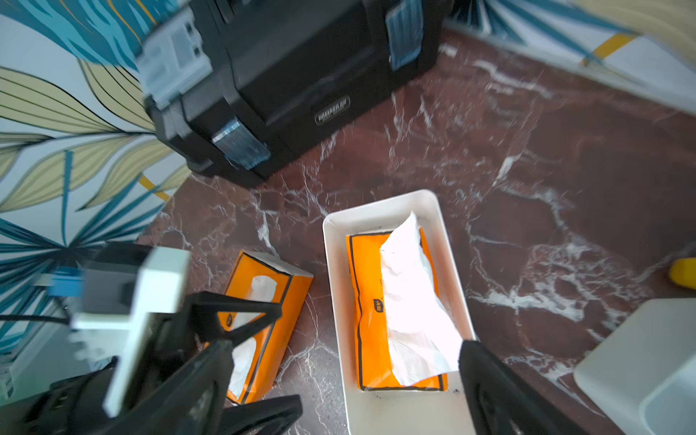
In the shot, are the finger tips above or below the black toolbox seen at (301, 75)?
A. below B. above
A
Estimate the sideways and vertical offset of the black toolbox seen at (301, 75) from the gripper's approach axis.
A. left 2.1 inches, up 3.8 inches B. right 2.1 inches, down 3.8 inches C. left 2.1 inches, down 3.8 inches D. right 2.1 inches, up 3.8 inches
A
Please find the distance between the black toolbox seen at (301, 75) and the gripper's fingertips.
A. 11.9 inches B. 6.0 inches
A
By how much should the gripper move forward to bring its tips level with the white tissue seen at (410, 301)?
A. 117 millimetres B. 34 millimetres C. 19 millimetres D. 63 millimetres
A
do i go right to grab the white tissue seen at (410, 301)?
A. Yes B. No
A
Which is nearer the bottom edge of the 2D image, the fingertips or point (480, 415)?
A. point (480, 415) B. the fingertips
A
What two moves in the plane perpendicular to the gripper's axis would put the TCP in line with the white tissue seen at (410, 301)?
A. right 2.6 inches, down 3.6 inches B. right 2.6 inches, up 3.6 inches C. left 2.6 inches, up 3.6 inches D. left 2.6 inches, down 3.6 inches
A
